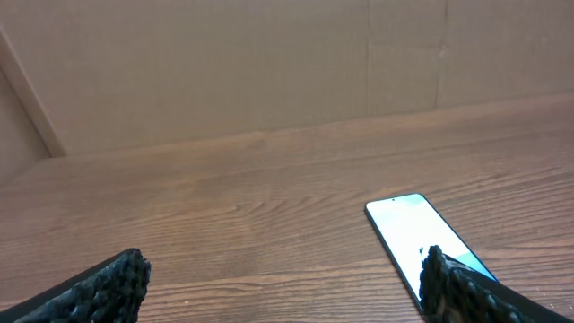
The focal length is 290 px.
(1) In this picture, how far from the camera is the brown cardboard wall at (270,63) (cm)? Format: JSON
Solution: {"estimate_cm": 56.3}
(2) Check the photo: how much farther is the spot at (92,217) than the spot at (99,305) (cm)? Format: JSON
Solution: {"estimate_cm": 35.5}
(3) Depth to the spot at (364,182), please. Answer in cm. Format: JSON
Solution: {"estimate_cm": 41.6}
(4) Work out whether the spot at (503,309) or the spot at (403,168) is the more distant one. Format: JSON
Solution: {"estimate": "spot at (403,168)"}
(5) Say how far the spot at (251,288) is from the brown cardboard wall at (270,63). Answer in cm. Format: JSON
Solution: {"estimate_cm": 41.9}
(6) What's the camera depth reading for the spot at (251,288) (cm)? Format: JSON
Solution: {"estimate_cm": 28.8}
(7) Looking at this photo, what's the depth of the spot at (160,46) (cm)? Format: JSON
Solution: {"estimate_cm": 54.0}
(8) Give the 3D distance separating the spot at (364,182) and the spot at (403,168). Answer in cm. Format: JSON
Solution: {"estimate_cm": 6.9}
